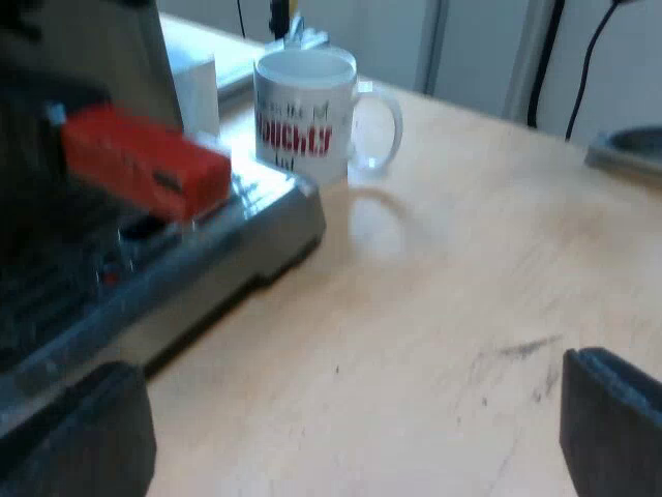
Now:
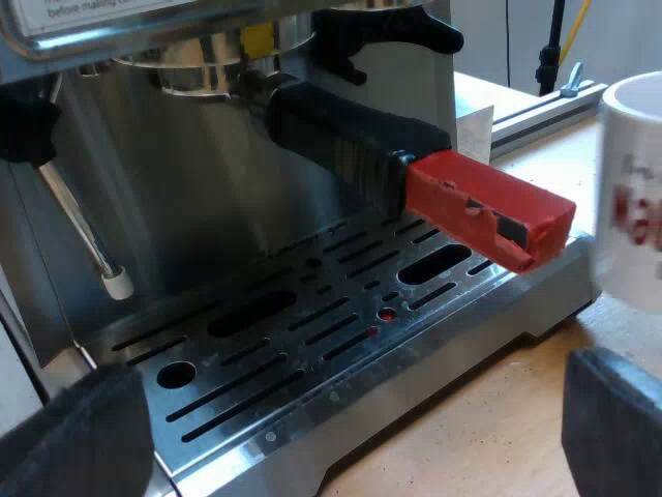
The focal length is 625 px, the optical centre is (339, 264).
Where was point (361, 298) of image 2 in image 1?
[79, 264]
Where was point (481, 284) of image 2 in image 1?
[207, 235]
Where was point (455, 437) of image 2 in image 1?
[193, 386]
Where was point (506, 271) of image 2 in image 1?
[230, 221]
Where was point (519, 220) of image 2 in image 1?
[174, 173]
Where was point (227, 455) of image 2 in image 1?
out of view
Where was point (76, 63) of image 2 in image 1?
out of view
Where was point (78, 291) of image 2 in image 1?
out of view
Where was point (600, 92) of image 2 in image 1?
[320, 41]
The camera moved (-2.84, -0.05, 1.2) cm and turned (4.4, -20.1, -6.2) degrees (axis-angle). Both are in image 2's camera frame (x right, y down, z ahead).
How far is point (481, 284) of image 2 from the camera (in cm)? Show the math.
Match in image 1: (207, 235)
Lens distortion: small
Without the rotation = (207, 235) rotated by (-4.4, 20.1, 6.2) degrees = (430, 281)
Parallax in x = 430 - 481 = -51 px
Pixels from centre = 430 - 339 = 91 px
Depth = (focal length × move right - pixels from centre × move ahead) / parallax = (625 × (-2.84) - 91 × 1.2) / (-51) = (-1775 - 109.2) / (-51) = -1884.2 / (-51) = 36.9 cm
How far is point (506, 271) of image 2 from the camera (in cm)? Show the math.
Match in image 1: (230, 221)
Lens distortion: small
Without the rotation = (230, 221) rotated by (-4.4, 20.1, 6.2) degrees = (454, 270)
Parallax in x = 454 - 506 = -52 px
Pixels from centre = 454 - 339 = 115 px
Depth = (focal length × move right - pixels from centre × move ahead) / parallax = (625 × (-2.84) - 115 × 1.2) / (-52) = (-1775 - 138) / (-52) = -1913 / (-52) = 36.8 cm
